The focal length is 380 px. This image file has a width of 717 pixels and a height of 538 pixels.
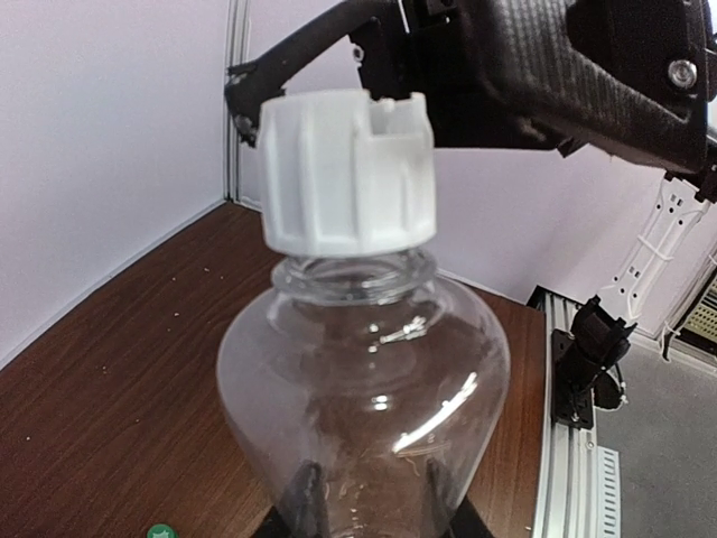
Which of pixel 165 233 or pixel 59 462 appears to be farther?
pixel 165 233

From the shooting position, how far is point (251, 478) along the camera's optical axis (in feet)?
1.136

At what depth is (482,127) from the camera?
0.118 m

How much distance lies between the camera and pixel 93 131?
0.435m

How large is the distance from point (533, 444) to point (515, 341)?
191mm

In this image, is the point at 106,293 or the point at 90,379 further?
the point at 106,293

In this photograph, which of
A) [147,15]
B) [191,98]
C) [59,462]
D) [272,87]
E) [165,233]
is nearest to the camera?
[272,87]

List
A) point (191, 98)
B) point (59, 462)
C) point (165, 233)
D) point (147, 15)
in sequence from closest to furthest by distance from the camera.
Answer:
point (59, 462) → point (147, 15) → point (191, 98) → point (165, 233)

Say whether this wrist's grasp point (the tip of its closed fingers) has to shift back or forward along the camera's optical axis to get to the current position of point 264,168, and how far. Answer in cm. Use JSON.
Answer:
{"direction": "back", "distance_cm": 4.0}

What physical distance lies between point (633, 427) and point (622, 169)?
16.70 inches

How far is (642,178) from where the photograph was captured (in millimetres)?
519

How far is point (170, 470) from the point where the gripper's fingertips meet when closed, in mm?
351

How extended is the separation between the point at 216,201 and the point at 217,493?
65.0 cm

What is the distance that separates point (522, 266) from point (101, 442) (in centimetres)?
73.7

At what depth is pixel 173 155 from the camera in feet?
2.036

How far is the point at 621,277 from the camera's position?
406 mm

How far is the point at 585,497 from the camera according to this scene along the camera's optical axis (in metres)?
0.363

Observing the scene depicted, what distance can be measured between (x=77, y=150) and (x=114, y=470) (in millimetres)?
439

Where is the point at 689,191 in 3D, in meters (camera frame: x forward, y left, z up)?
(0.309, -0.361, 0.100)

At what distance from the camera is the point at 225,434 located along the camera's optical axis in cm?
38.1

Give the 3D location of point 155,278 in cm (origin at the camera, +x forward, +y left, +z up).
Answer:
(55.8, 35.3, 0.3)

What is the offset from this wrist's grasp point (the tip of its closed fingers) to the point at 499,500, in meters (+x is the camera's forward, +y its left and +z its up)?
(0.269, -0.148, -0.197)

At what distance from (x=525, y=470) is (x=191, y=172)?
77.2cm

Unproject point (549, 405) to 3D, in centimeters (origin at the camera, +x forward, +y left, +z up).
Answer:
(48.1, -26.1, -17.9)

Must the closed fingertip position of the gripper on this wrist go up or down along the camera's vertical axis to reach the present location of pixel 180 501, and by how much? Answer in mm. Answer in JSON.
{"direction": "down", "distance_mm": 171}

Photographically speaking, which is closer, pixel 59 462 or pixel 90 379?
pixel 59 462

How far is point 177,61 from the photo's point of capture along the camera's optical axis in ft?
1.747
